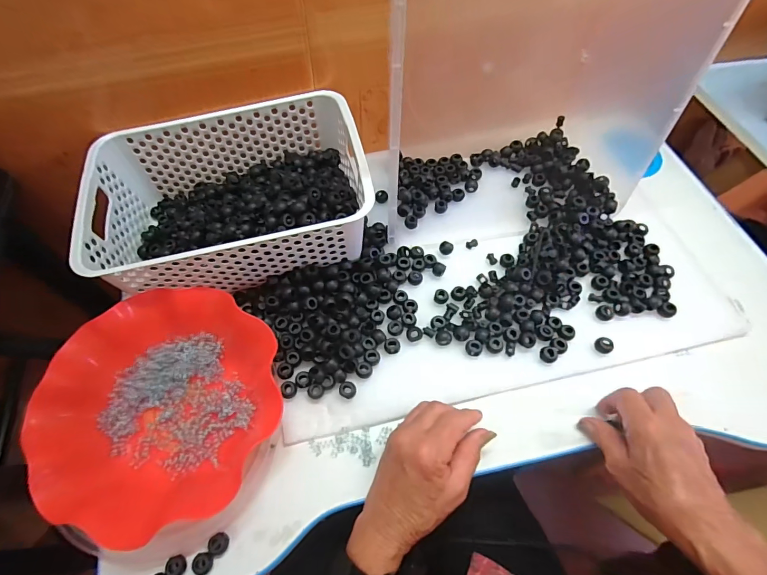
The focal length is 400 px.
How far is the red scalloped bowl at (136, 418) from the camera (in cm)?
38.9
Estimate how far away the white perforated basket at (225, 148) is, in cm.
47.6
